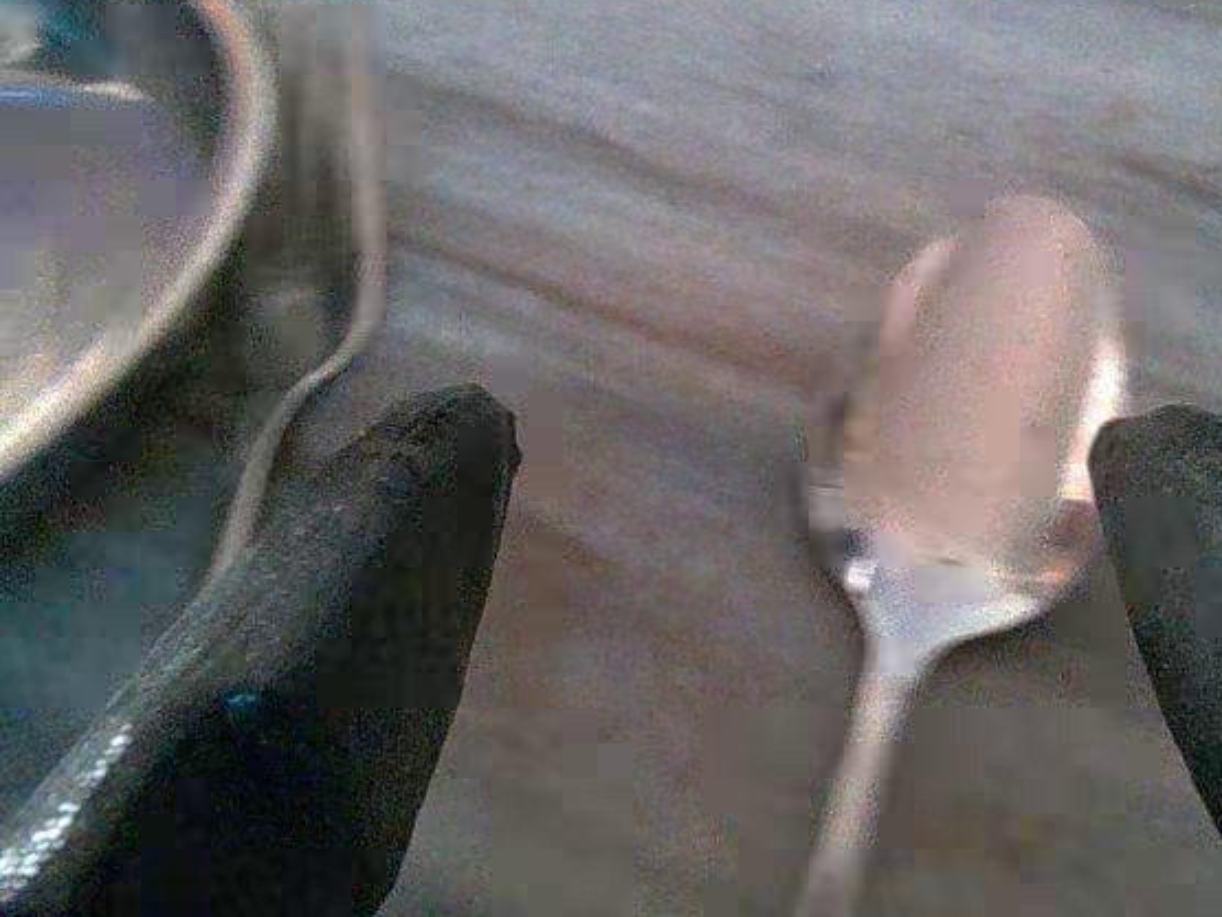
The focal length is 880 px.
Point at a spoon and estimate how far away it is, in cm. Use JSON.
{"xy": [950, 502], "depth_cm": 11.6}
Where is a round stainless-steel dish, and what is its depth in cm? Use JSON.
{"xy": [135, 71], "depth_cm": 16.2}
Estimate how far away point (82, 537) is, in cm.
12.2
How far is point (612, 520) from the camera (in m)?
0.127
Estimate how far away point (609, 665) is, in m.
0.115
